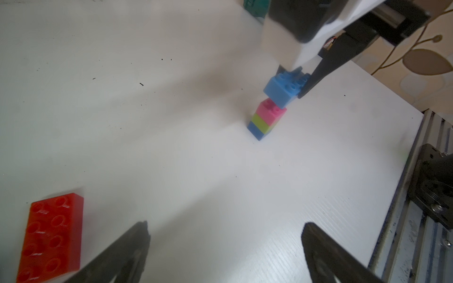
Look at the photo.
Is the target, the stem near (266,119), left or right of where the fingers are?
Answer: Right!
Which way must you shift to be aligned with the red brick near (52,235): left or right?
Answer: Going by the photo, left.
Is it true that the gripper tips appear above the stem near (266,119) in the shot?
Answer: No.
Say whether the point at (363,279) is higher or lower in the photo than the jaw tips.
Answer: The point at (363,279) is lower in the photo.
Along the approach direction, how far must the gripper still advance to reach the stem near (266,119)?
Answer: The stem near (266,119) is 6.4 in ahead.
